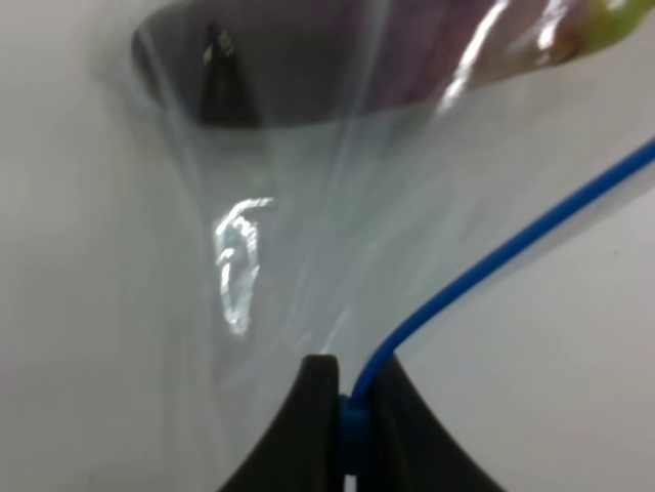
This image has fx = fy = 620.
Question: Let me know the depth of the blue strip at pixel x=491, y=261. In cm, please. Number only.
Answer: 17.8

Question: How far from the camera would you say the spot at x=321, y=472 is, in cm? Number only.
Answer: 8.2

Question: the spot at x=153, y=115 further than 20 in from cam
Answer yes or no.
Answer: no

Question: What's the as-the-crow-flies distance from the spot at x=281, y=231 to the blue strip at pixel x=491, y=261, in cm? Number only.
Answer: 6.3

